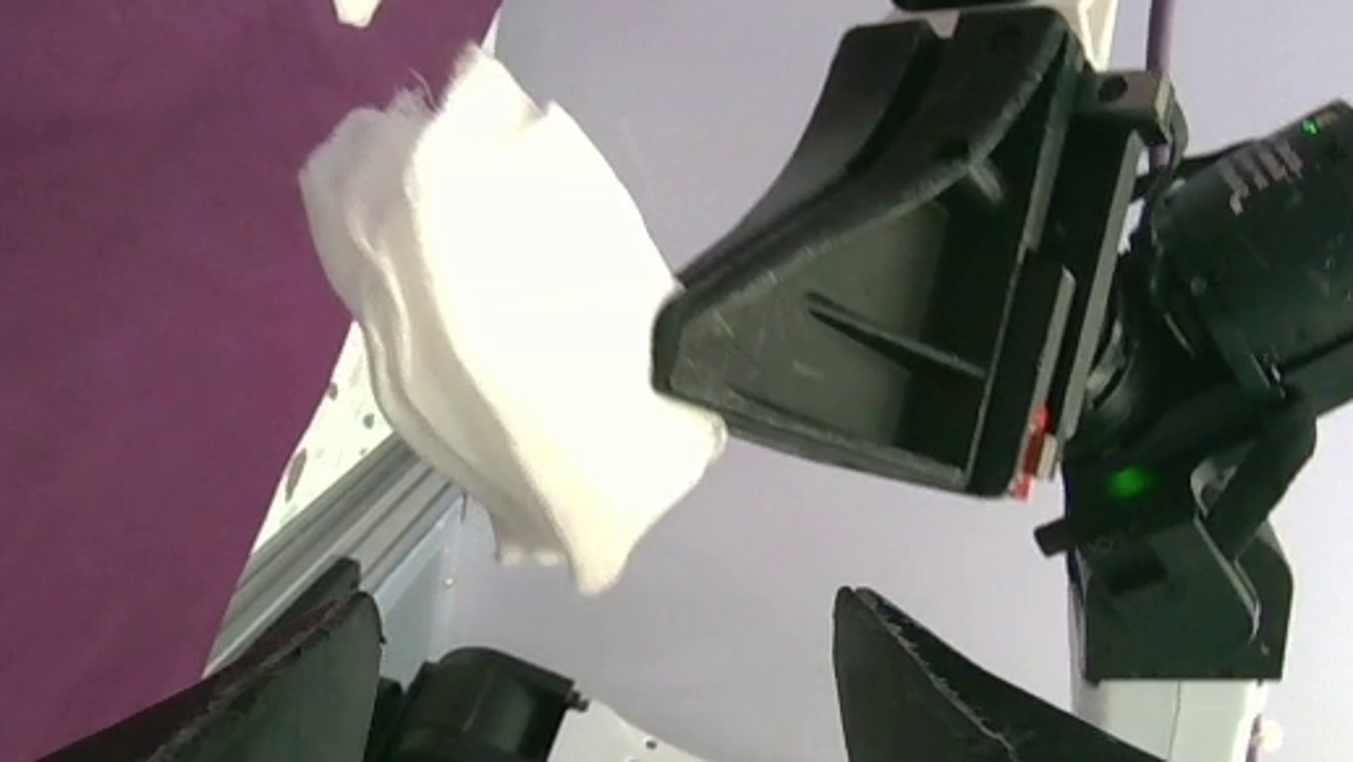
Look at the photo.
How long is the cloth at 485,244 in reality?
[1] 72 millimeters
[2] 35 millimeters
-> 1
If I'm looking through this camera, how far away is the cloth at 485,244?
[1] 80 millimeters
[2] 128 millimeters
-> 2
